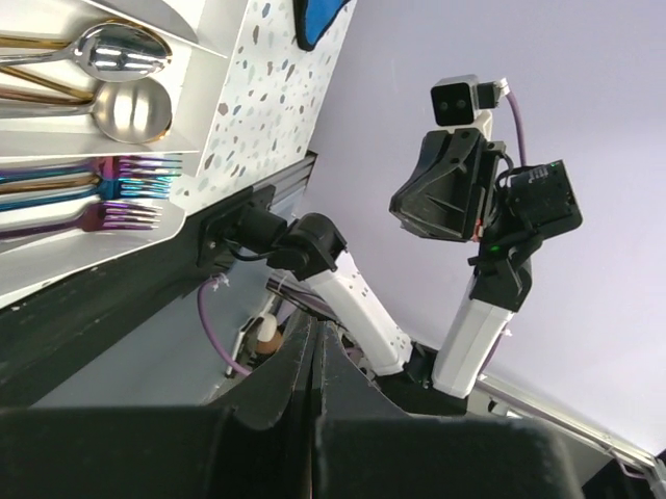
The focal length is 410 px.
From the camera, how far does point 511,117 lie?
691 mm

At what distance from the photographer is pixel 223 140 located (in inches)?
17.71

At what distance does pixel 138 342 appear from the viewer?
463 mm

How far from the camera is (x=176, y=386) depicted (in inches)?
25.91

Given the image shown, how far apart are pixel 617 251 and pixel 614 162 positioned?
16.1 centimetres

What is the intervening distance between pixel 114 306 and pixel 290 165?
16.46 inches

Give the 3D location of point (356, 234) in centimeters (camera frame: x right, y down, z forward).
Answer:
(3.5, -3.9, 86.3)

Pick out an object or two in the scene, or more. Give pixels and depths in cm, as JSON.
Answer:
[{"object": "forks", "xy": [118, 193], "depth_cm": 31.0}, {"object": "spoons", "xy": [125, 62], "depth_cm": 24.3}]

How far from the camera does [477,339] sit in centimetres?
52.0

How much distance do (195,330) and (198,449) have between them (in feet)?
2.097

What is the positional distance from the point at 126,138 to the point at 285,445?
11.26 inches

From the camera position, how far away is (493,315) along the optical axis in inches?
19.34

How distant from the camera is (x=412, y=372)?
0.591m

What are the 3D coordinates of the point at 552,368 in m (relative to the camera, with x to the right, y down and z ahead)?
(0.447, 0.243, 0.846)

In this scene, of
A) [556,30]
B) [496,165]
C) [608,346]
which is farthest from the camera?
[608,346]

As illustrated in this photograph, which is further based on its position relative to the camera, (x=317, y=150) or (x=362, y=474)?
(x=317, y=150)

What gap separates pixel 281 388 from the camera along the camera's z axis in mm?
79

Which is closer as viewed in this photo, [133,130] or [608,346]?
[133,130]
